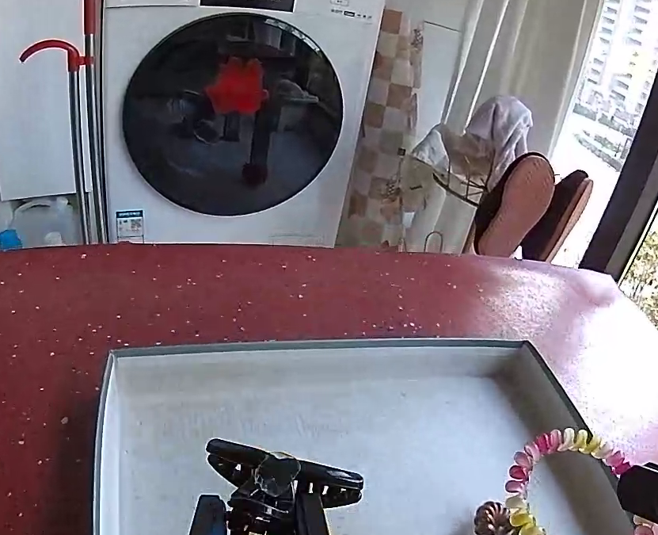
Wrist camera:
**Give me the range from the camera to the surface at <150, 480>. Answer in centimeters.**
21.9

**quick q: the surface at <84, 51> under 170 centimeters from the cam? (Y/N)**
Y

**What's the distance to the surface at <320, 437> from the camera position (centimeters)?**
26.5

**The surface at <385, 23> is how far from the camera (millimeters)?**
1099

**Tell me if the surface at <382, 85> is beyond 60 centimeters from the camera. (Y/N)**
Y

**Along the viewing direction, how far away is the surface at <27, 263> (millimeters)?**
362

